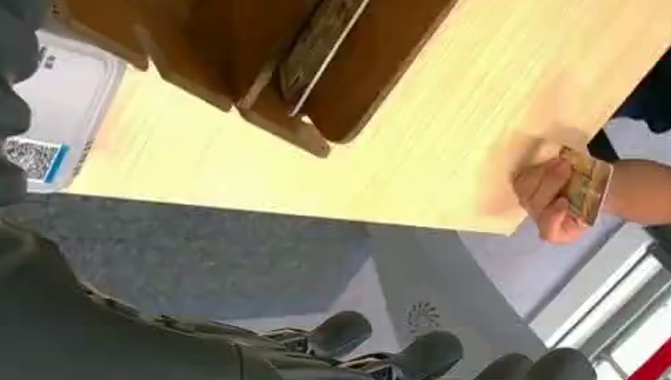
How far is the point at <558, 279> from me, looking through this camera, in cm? 321.5 cm
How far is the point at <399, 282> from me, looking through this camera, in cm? 140.3 cm
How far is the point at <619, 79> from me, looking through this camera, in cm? 53.2 cm
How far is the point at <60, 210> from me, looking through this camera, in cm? 134.2 cm
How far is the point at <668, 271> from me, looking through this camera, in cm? 330.0 cm
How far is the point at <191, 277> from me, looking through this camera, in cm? 168.9 cm
